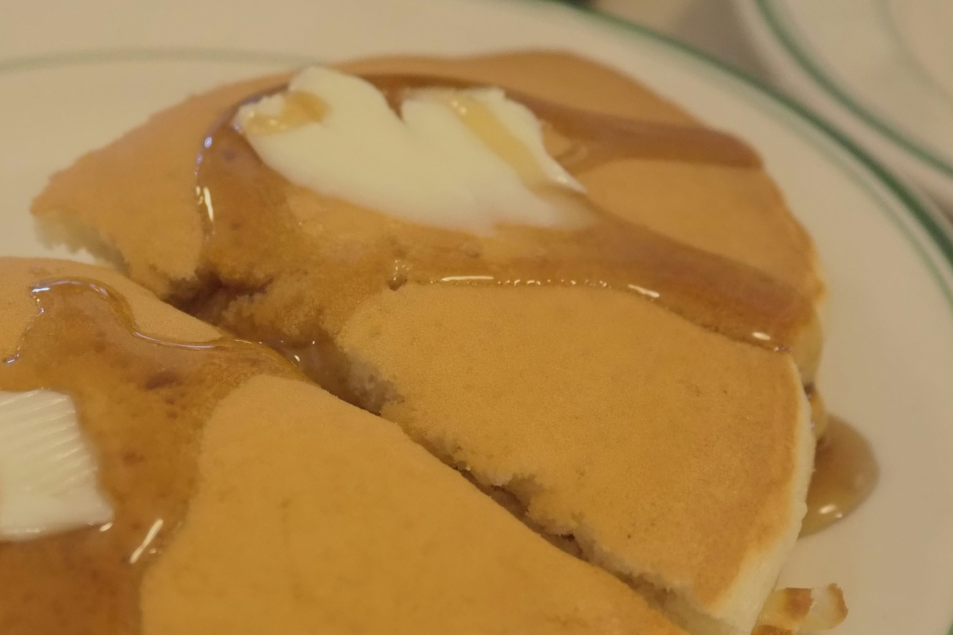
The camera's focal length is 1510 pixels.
(1) From the camera's point of view, which is nearer: point (357, 288) or point (28, 480)?
Solution: Point (28, 480)
(2) What is the depth value of the pancake at (524, 343)?
Solution: 22.0 cm
(3) Give the 3D distance separating point (13, 497) and the pancake at (524, 343).
Solution: 7.8 cm
(4) How far is point (13, 497) from me, looking through this camera?
Solution: 19.4 cm
